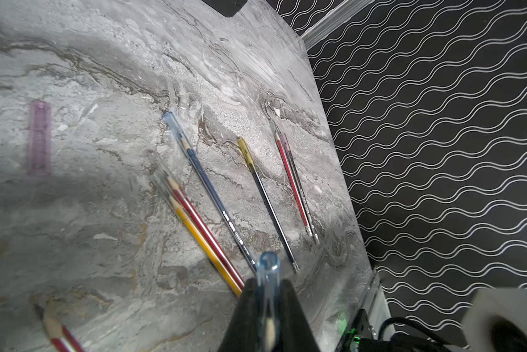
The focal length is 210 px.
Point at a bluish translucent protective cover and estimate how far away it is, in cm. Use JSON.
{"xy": [268, 266], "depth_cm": 8.9}
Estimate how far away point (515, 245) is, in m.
0.440
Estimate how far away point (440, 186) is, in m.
0.515
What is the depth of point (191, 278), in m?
0.185
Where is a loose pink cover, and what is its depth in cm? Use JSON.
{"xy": [39, 137], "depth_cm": 13.4}
